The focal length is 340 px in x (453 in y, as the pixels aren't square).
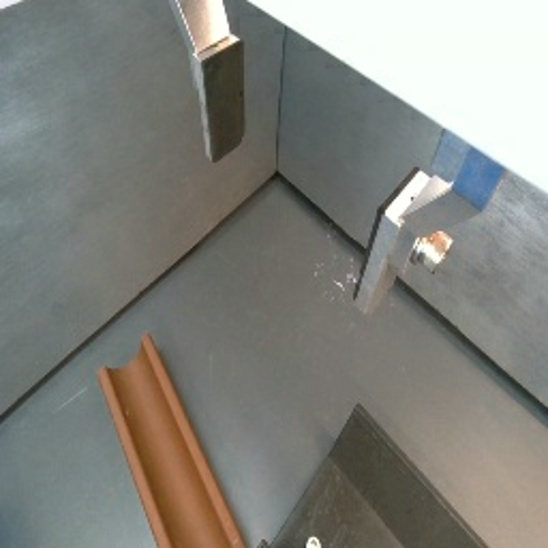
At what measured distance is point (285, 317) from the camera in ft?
1.075

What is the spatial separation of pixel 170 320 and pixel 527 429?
322 millimetres

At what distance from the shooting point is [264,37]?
0.389 meters

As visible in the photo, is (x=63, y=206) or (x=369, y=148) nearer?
(x=63, y=206)

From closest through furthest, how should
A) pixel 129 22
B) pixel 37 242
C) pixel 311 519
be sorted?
pixel 311 519
pixel 37 242
pixel 129 22

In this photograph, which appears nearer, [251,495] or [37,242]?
[251,495]

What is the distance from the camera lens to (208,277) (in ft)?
1.148

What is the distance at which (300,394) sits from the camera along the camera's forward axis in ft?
0.959

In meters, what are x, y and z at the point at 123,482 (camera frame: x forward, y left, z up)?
(0.262, 0.114, -0.122)

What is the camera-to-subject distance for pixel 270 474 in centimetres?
26.4

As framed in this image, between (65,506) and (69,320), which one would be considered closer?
(65,506)

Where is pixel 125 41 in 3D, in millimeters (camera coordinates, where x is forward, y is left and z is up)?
(315, 135, 167)

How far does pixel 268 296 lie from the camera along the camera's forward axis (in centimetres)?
33.8

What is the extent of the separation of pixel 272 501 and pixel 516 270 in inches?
9.87

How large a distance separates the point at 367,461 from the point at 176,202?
9.94 inches

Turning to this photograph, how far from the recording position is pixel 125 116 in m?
0.317

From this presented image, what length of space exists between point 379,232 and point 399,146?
25.1 cm

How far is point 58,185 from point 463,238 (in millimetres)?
366

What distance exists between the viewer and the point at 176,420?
0.839 feet

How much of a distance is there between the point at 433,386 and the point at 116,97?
1.153ft

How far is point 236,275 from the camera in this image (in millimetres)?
350

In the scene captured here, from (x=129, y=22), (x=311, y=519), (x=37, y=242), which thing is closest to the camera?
(x=311, y=519)

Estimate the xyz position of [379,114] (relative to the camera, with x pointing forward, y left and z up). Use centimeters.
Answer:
(34.4, -11.6, 12.5)
